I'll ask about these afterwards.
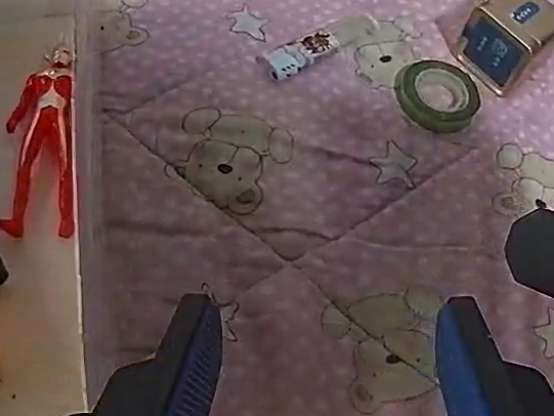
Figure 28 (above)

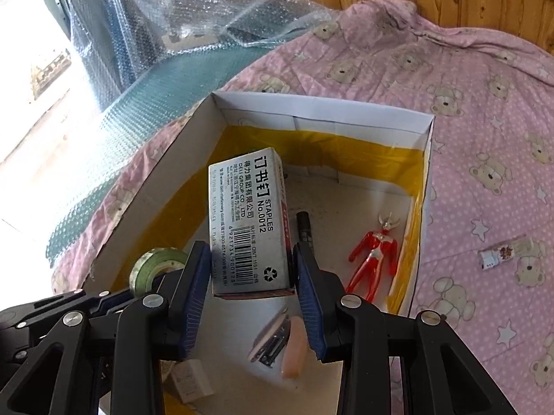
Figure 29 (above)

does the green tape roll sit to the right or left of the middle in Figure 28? right
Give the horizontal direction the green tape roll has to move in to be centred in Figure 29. right
